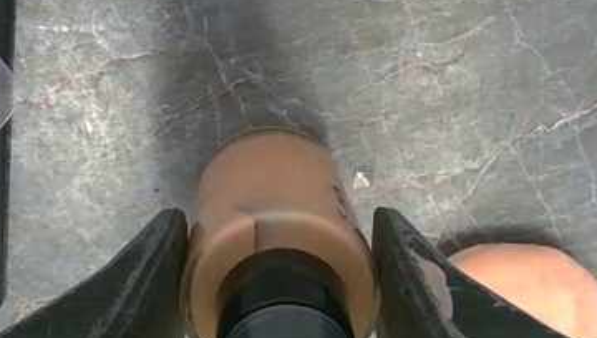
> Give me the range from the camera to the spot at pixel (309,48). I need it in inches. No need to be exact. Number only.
7
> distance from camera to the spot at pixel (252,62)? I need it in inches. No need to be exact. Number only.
7
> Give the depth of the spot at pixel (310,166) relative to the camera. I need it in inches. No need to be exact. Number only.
6
